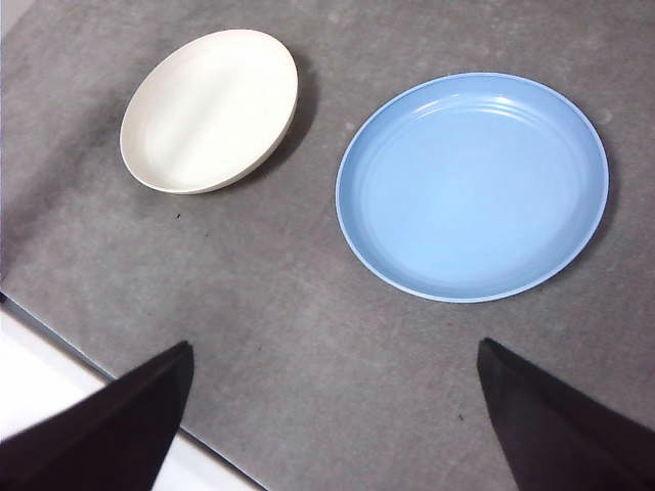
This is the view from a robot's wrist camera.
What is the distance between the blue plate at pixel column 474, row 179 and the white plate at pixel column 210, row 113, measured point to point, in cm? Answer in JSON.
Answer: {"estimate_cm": 28.7}
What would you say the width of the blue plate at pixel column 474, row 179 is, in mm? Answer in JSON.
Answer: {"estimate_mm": 197}
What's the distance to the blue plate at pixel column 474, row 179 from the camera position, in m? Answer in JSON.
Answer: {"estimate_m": 0.373}
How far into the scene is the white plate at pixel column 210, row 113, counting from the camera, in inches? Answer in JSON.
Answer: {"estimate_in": 19.4}
